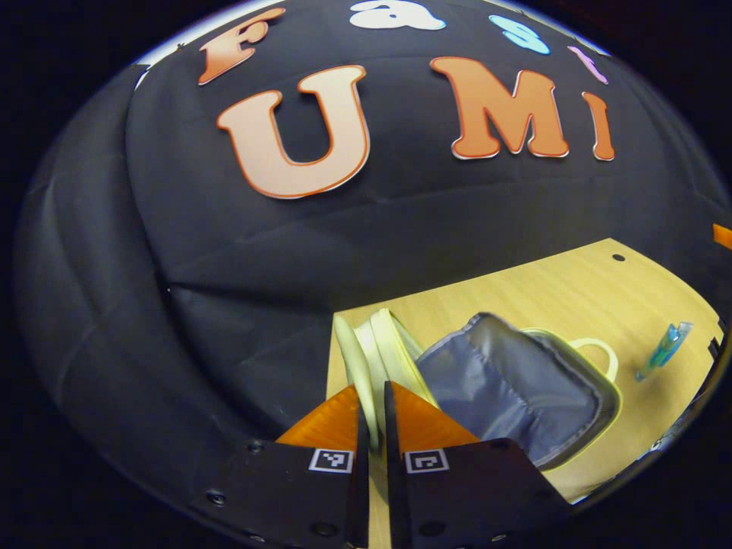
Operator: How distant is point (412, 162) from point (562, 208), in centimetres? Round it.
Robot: about 52 centimeters
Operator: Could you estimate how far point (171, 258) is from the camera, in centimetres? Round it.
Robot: about 55 centimeters
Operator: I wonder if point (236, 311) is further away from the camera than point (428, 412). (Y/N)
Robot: Y
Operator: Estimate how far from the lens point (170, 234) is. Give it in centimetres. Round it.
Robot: about 53 centimeters
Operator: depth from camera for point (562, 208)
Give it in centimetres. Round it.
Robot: about 56 centimeters
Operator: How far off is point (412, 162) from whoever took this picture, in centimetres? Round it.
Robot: about 50 centimeters
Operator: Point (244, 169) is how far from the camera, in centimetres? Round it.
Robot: about 50 centimeters
